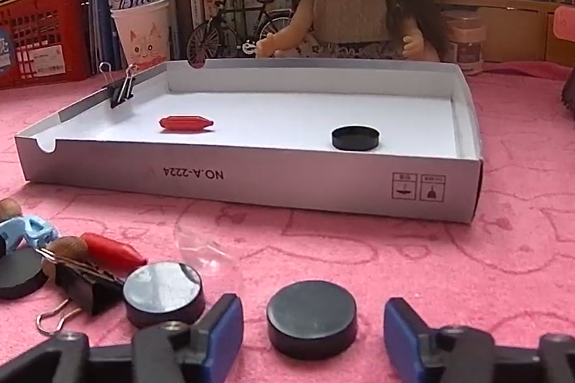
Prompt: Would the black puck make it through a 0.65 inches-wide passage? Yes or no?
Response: no

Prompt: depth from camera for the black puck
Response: ~6.5 inches

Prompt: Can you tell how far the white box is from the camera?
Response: ~9.9 inches

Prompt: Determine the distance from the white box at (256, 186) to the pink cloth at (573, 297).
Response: ~6.6 inches

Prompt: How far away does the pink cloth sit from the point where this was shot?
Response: ~7.0 inches

